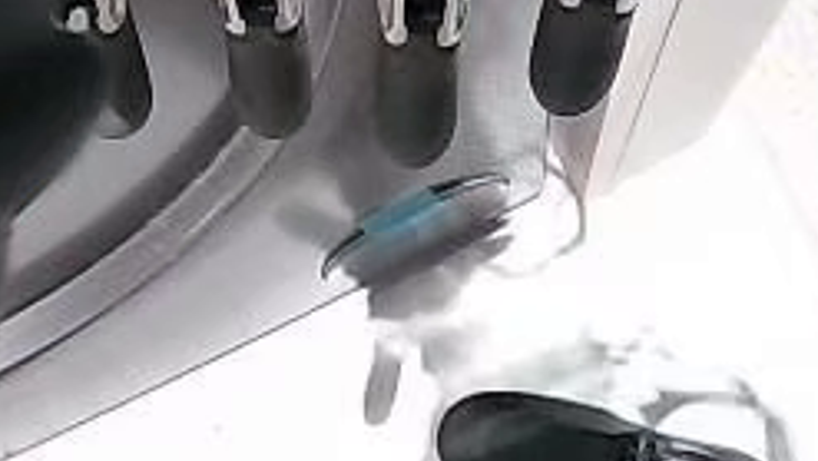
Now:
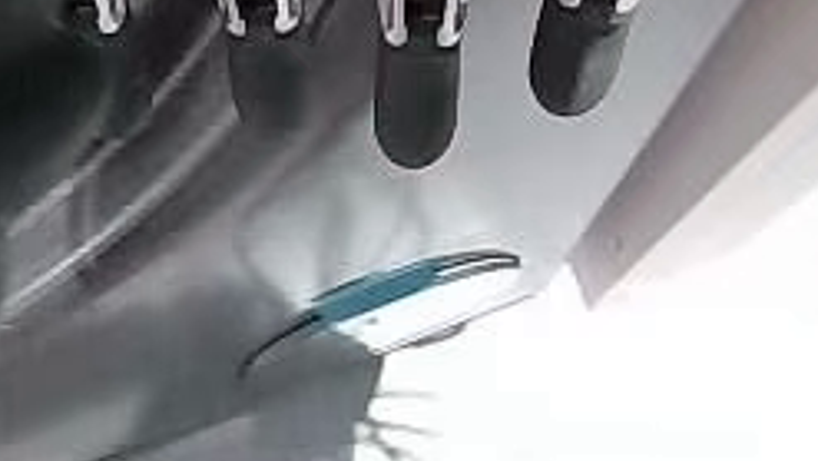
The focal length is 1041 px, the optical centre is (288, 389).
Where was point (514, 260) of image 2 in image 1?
[506, 168]
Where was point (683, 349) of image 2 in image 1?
[656, 219]
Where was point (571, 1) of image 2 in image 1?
on the gripper
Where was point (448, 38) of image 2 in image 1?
on the gripper
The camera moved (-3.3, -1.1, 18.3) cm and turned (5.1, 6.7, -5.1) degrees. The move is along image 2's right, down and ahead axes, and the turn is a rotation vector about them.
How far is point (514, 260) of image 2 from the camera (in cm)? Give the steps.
Same point in image 1: (506, 168)
Lens distortion: small
Corrected for the turn = (506, 168) rotated by (-5.1, -6.7, 5.1) degrees = (393, 281)
Parallax in x = 393 - 514 = -121 px
Pixels from centre = 393 - 288 = 105 px
Depth = (focal length * move right - pixels from centre * move ahead) / parallax = (1041 * (-3.3) - 105 * 18.3) / (-121) = (-3435.3 - 1921.5) / (-121) = -5356.8 / (-121) = 44.3 cm
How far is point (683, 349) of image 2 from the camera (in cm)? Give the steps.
Same point in image 1: (656, 219)
Lens distortion: small
Corrected for the turn = (656, 219) rotated by (-5.1, -6.7, 5.1) degrees = (530, 344)
Parallax in x = 530 - 683 = -153 px
Pixels from centre = 530 - 288 = 242 px
Depth = (focal length * move right - pixels from centre * move ahead) / parallax = (1041 * (-3.3) - 242 * 18.3) / (-153) = (-3435.3 - 4428.6) / (-153) = -7863.9 / (-153) = 51.4 cm
